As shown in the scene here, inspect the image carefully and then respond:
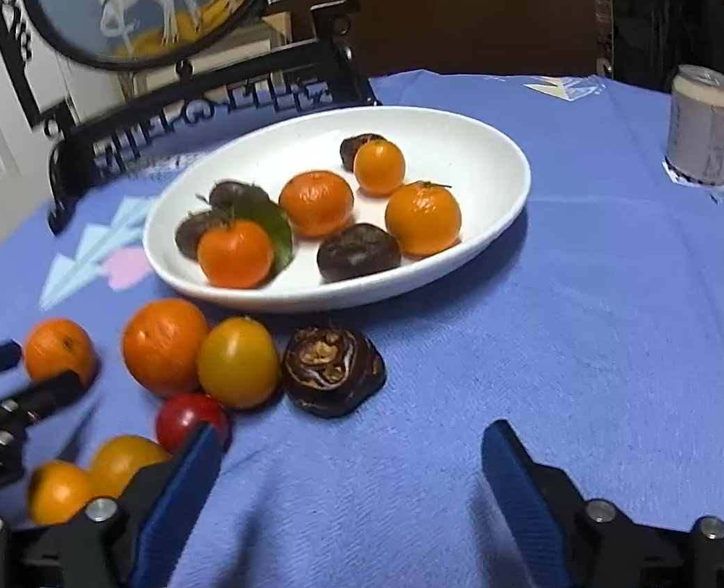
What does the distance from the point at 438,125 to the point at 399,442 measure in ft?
0.863

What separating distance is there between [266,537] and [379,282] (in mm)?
111

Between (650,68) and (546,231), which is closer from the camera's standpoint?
(546,231)

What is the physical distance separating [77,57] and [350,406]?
476mm

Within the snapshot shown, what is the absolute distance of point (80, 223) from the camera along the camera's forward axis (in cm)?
38.5

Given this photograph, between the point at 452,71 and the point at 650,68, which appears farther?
the point at 452,71

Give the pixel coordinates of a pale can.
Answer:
[702, 125]

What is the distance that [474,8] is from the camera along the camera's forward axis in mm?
862

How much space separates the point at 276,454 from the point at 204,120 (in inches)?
15.99

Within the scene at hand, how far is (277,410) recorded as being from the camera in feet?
0.590

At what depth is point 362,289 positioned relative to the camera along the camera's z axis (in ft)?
0.583

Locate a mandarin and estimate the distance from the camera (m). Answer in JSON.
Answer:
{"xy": [59, 350], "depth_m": 0.187}

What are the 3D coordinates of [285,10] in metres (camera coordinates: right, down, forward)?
(-0.210, -0.814, 1.007)

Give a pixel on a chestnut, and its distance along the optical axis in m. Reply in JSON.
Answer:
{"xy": [330, 368], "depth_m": 0.168}

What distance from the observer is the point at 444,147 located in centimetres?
32.0

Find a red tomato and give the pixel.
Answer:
(186,417)

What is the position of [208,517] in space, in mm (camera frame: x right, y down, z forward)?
(-61, 88, 145)

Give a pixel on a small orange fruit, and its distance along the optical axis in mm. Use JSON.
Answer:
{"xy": [57, 490], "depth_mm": 126}

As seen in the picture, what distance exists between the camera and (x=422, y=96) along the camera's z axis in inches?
18.29

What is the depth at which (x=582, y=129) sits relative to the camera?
35.3cm

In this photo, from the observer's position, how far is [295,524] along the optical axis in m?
0.139

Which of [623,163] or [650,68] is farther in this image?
[650,68]

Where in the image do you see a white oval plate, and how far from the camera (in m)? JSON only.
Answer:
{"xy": [488, 149], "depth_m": 0.285}
